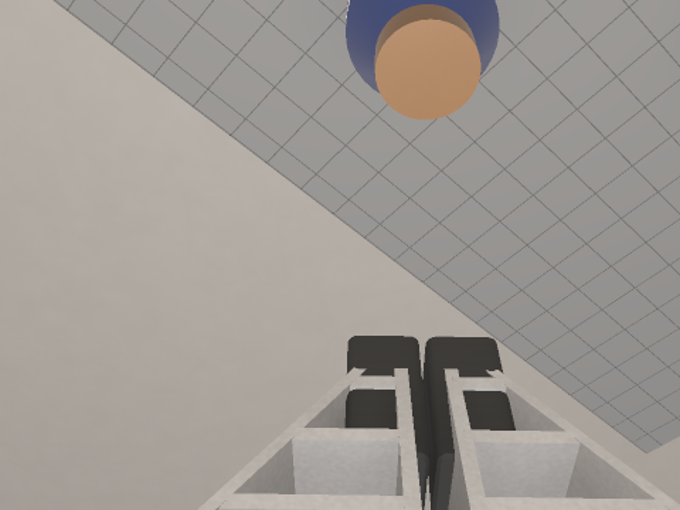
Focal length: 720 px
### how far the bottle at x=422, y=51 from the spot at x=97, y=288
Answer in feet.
4.6 ft

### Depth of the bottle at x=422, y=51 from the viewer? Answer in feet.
0.7 ft

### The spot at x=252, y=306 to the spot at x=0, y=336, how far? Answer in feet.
1.8 ft

